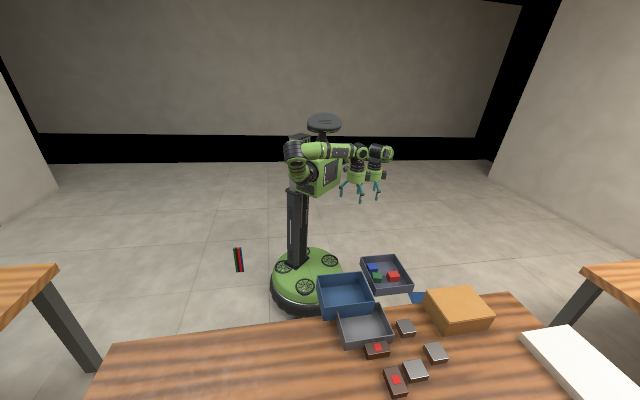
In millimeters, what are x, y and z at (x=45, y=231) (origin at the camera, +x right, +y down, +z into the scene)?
(-2694, 309, 2428)

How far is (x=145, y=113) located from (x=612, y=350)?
7327 mm

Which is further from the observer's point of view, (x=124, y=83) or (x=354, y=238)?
(x=124, y=83)

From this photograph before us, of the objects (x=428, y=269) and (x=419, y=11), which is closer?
(x=428, y=269)

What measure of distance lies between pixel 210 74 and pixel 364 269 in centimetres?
553.2

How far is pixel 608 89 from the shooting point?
2.774 m

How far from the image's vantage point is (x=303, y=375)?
78.3 cm

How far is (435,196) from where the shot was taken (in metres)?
3.611

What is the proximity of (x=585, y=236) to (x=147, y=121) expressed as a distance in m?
7.580

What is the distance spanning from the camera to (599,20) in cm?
282.6

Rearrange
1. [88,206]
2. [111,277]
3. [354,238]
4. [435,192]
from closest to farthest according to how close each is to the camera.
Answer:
[111,277] → [354,238] → [88,206] → [435,192]

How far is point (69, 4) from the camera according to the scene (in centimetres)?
426.0

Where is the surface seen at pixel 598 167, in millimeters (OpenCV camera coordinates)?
(3249, -379, 2886)

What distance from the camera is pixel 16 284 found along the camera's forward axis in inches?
39.89

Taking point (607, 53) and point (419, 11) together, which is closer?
point (607, 53)

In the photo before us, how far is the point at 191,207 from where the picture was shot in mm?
2963

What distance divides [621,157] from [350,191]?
299.8 centimetres

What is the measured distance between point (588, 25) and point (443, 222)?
2.874 metres

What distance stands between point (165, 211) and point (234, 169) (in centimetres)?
139.5

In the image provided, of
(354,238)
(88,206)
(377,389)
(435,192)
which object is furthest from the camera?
(435,192)

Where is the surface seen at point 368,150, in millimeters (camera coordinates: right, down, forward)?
(206, -210, 1050)

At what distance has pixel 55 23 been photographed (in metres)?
4.342

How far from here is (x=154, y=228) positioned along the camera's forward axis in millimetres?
2570
